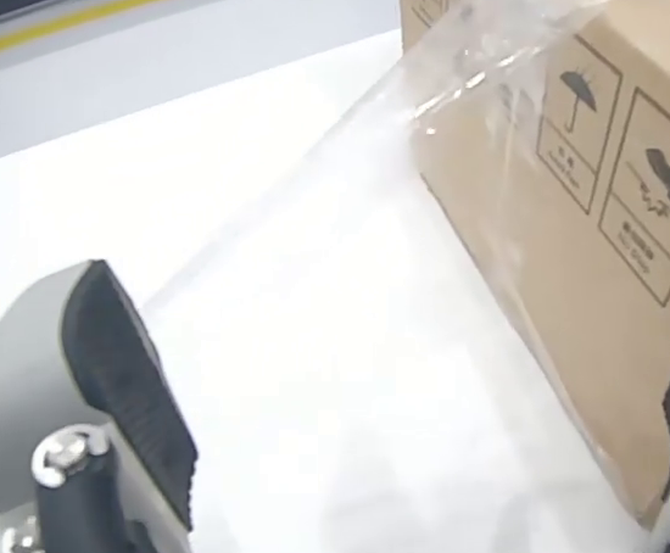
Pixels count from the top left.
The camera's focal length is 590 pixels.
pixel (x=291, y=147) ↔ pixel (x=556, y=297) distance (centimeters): 22.0
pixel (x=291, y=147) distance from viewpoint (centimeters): 38.0
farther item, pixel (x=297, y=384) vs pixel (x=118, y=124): pixel (x=118, y=124)
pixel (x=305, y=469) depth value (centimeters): 24.4
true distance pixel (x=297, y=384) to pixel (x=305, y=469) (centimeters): 4.1
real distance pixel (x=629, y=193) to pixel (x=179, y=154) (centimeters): 30.7
